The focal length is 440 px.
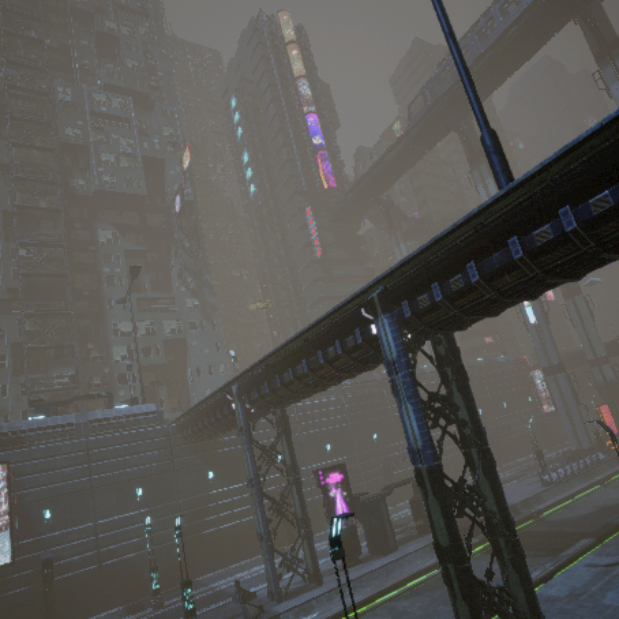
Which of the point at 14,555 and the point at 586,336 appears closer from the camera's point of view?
the point at 14,555

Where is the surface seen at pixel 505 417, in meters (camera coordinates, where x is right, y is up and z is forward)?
(26.47, -14.75, 57.57)

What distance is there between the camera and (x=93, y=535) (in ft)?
98.8

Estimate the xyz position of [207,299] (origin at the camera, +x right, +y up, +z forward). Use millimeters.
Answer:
(-13352, 1172, 58071)

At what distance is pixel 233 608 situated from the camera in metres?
23.0

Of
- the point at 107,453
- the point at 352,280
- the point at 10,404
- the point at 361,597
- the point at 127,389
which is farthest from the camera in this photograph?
the point at 352,280

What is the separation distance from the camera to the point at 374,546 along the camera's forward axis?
2712 cm

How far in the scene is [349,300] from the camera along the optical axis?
621 inches

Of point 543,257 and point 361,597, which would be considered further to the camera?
point 361,597

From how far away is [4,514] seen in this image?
2835 centimetres

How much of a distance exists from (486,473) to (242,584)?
20878 mm

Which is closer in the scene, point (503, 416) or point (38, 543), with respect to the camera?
point (38, 543)

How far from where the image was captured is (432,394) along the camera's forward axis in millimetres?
14322

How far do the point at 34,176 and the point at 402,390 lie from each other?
2058 inches

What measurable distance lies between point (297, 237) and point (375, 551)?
167 ft

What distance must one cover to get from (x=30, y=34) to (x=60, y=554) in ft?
208

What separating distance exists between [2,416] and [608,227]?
50045 mm

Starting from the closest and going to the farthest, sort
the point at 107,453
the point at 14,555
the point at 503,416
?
the point at 14,555 → the point at 107,453 → the point at 503,416

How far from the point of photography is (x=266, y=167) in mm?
74964

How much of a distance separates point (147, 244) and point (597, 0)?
54.3m

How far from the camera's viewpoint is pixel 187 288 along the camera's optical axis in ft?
188

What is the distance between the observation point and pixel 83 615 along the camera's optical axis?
2818cm

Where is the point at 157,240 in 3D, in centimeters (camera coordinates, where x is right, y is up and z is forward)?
(-2065, 917, 6064)
